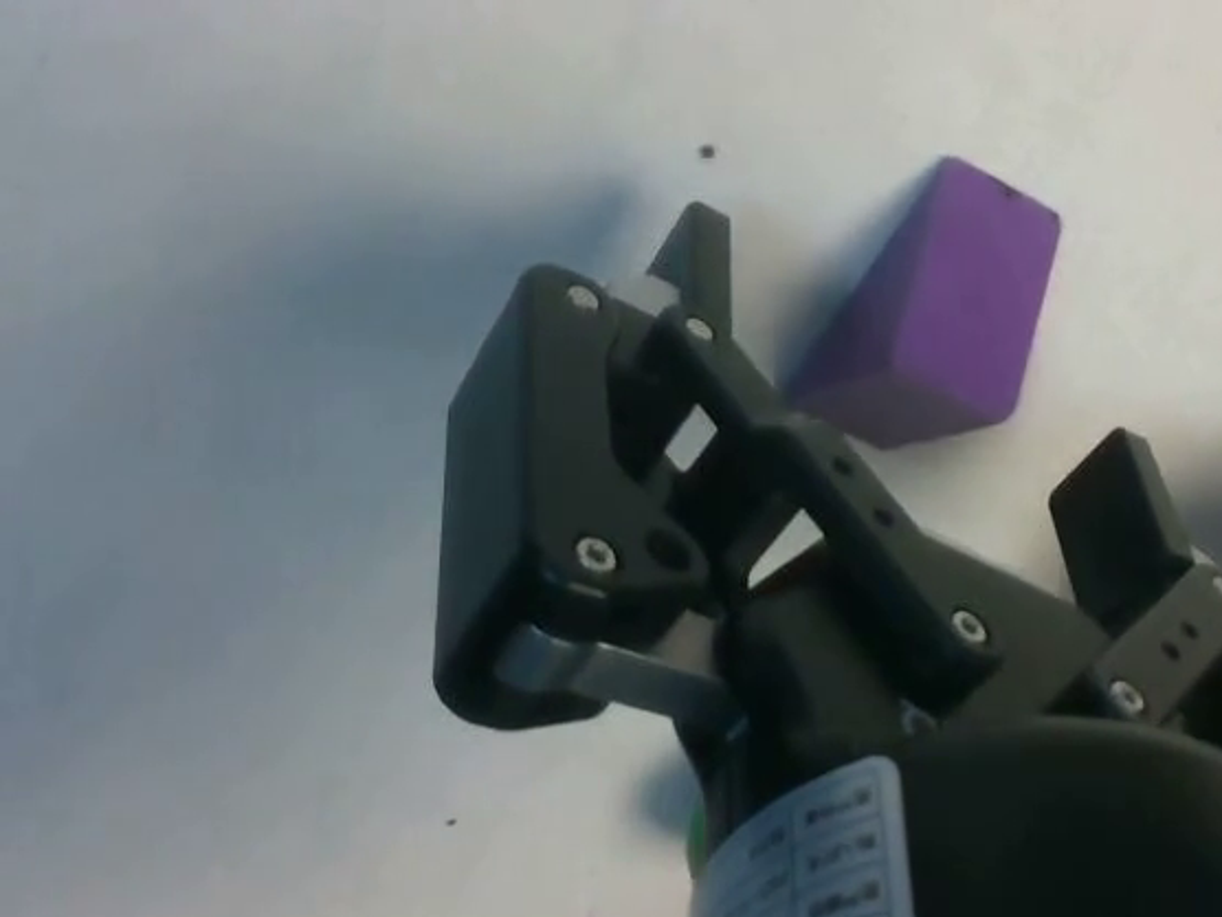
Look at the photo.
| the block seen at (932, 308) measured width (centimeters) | 3 |
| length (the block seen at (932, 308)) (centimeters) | 5 |
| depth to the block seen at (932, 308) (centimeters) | 23 |
